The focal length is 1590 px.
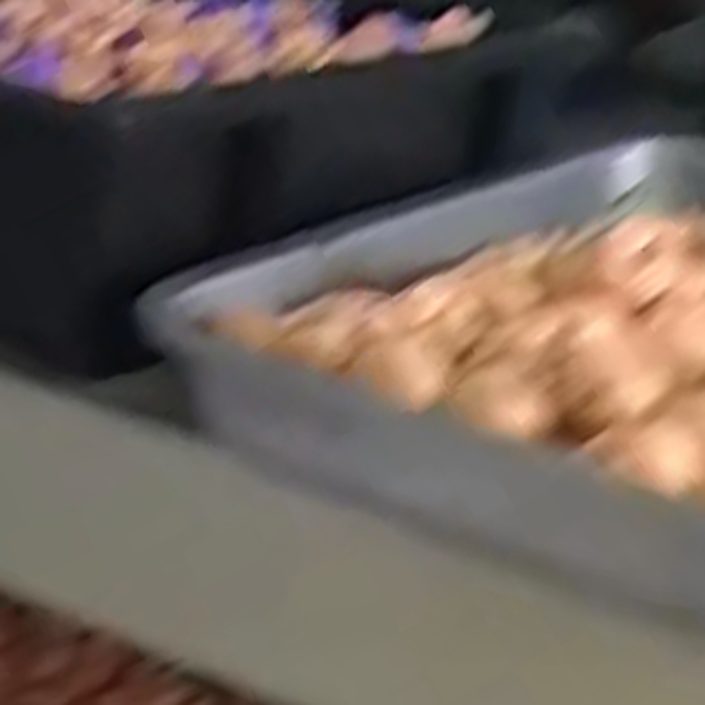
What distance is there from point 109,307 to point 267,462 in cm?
8.2

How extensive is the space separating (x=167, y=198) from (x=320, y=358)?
0.090 metres

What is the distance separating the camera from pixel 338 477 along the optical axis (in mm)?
435

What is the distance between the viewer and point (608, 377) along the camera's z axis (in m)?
0.385

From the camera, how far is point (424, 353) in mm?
406

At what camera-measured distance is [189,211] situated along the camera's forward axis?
1.604 feet

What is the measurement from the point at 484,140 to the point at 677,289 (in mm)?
169

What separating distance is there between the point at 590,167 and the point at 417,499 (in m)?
0.269

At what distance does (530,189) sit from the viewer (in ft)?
2.027

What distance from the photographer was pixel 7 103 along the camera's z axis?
0.480 metres

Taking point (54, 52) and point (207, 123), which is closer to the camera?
point (207, 123)

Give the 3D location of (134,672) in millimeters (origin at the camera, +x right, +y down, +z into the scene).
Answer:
(-106, 156, 771)

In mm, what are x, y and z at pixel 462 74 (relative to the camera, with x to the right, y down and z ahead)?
(41, -105, 606)

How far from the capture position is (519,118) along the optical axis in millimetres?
652

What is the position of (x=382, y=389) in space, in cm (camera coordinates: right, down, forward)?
(0.7, 0.9, 39.7)

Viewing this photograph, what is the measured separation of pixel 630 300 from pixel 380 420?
108mm

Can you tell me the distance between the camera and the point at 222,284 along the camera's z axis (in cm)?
47.1

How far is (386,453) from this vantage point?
41.5 cm

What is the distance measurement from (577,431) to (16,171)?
0.208 metres
